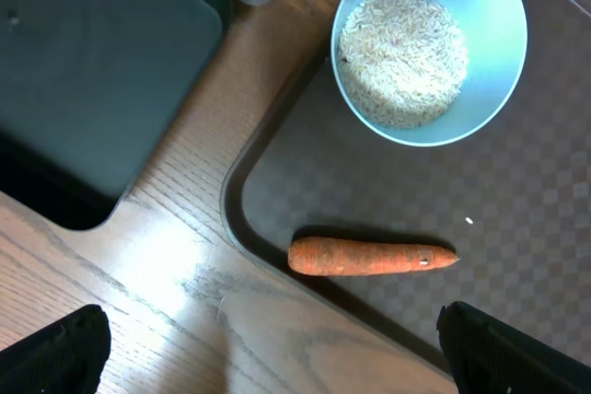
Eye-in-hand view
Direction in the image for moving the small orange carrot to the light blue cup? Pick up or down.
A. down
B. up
B
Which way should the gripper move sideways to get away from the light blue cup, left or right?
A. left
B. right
A
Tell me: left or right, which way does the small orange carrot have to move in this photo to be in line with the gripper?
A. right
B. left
B
